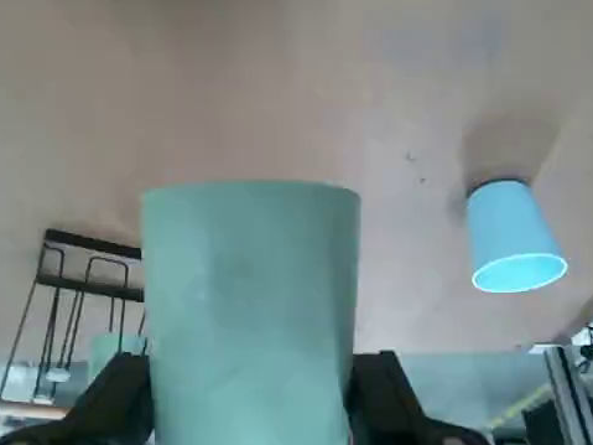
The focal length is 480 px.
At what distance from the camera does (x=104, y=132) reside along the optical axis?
0.379 metres

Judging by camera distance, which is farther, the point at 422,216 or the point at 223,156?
the point at 422,216

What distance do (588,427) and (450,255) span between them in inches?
21.00

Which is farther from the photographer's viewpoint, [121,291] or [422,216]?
[121,291]

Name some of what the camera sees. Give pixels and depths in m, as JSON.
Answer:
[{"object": "green IKEA cup", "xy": [249, 334], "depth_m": 0.109}]

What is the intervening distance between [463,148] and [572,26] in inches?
4.81

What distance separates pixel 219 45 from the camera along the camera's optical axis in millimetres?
307

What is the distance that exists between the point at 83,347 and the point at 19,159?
0.537m

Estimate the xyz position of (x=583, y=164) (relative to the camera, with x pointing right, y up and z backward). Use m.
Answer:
(0.249, 0.051, -0.417)

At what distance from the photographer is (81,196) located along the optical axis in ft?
1.503

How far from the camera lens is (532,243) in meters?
0.394

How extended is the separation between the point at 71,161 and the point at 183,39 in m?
0.176

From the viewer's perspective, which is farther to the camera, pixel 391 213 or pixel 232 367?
pixel 391 213

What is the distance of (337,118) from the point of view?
368 millimetres

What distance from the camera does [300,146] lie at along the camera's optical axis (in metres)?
0.396

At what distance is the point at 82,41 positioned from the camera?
303 millimetres

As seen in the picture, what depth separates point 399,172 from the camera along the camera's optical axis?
42.7 cm

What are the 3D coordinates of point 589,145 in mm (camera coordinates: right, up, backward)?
(242, 64, -396)
